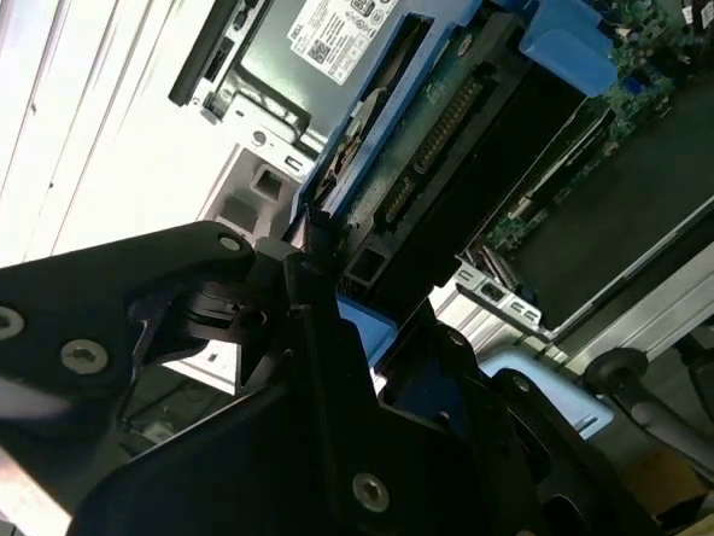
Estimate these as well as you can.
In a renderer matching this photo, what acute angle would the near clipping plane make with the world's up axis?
59 deg.

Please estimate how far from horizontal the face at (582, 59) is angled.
7 deg.

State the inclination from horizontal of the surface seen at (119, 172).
0 deg.

